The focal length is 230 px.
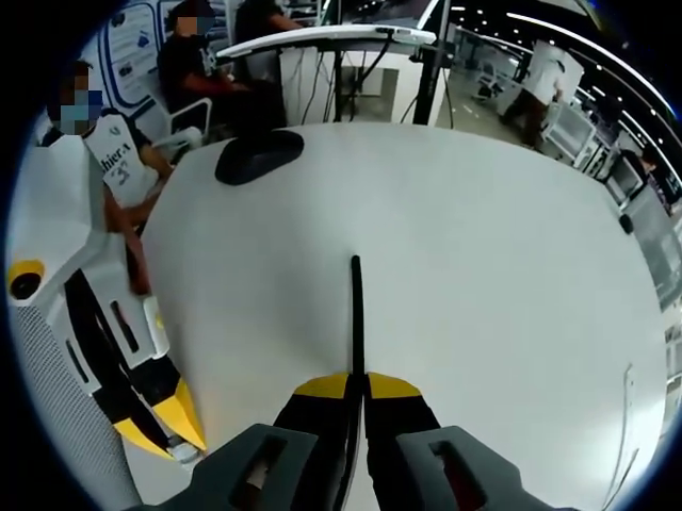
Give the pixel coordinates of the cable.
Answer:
[356,319]

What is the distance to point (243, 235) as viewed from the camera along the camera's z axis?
16.8cm

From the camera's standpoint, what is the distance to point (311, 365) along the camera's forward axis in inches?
4.83

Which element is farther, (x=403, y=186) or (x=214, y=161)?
(x=214, y=161)

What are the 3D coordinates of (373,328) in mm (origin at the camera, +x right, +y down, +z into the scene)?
(15, 39, 136)

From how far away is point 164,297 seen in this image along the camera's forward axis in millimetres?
136

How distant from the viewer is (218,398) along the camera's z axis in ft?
0.348

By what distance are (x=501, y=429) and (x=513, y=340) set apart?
6.9 cm

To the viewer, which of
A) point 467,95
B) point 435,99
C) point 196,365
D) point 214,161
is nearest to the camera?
point 196,365

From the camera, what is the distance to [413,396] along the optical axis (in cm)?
7.3

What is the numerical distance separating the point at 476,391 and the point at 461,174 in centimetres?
22.3

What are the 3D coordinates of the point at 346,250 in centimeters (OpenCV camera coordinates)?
(-0.2, -1.0, 16.3)

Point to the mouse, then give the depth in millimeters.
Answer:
[259,157], 185 millimeters

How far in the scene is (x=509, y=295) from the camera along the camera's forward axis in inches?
5.87

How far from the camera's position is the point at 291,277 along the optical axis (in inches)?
5.95

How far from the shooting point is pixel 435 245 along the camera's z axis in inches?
6.68

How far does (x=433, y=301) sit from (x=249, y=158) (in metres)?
0.201

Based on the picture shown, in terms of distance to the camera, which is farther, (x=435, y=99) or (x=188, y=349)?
(x=435, y=99)

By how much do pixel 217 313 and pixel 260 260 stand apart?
5.0 centimetres
